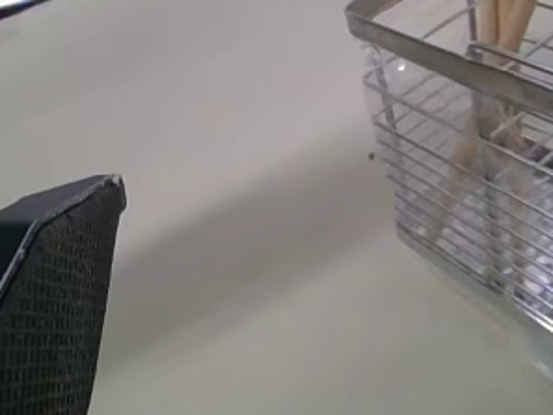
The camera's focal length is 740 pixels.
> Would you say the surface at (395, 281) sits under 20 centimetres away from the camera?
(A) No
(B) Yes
(A)
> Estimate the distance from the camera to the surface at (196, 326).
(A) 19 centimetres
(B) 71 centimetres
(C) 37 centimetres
(C)
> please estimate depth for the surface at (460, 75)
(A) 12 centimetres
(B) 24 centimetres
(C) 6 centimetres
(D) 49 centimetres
(B)
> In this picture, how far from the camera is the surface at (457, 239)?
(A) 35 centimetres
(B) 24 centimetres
(A)
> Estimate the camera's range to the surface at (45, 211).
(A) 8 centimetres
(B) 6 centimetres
(A)
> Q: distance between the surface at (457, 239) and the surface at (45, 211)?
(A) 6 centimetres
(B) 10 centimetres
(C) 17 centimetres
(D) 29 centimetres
(D)
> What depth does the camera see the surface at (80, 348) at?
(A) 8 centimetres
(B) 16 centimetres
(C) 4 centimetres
(A)
